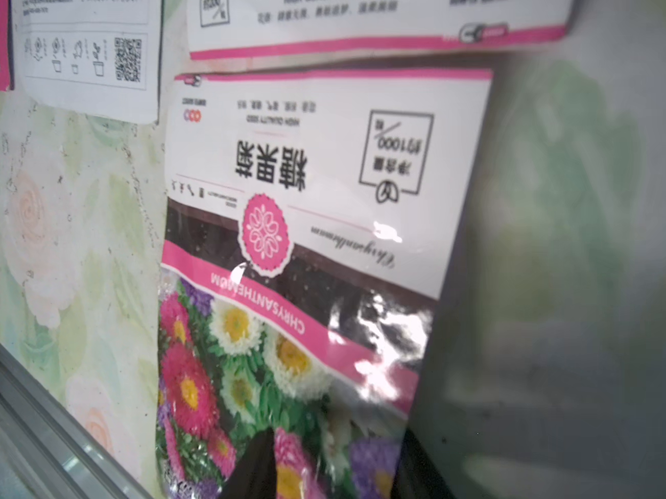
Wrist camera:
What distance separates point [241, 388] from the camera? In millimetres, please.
117

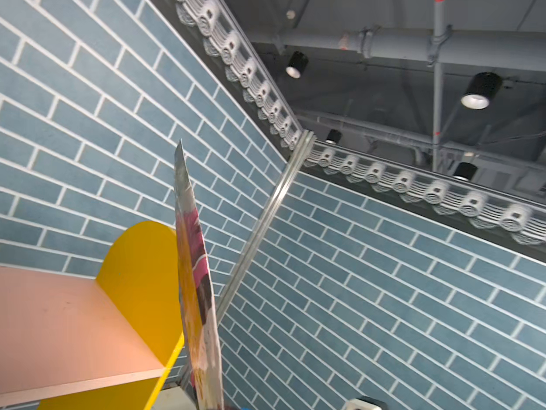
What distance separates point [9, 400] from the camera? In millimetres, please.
176

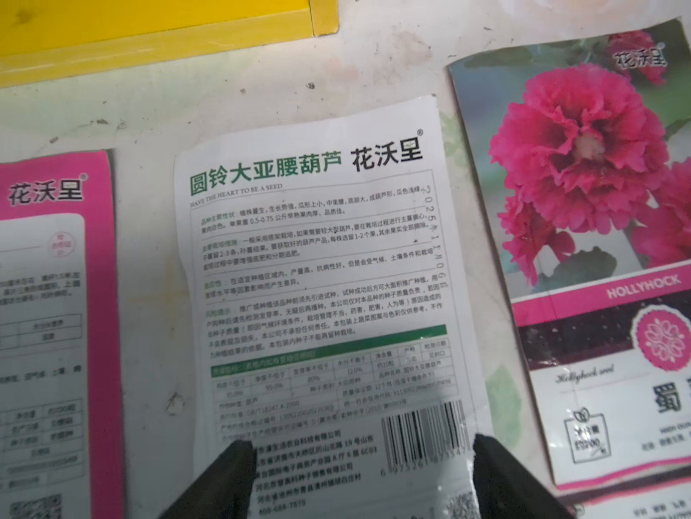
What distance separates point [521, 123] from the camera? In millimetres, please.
126

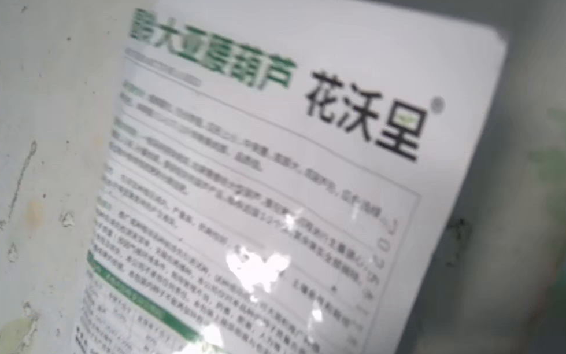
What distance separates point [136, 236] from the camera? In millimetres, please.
122

